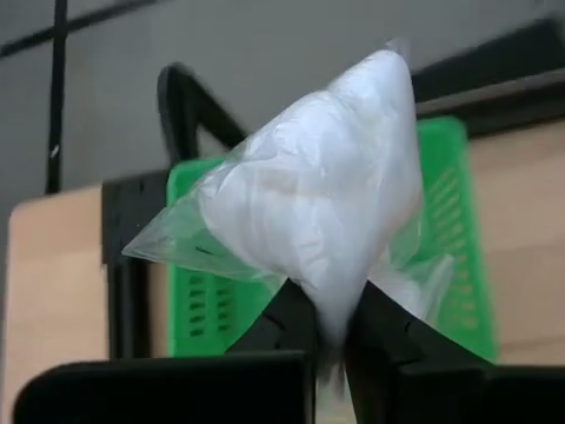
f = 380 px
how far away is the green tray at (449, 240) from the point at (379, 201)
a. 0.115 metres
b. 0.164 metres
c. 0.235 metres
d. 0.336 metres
a
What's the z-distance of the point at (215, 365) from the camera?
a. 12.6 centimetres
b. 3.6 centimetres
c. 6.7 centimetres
b
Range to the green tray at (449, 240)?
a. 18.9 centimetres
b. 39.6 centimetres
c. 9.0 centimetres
a
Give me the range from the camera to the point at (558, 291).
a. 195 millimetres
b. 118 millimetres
a
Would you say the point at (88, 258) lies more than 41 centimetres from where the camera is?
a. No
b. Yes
a
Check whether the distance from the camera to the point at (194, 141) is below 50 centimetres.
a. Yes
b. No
a
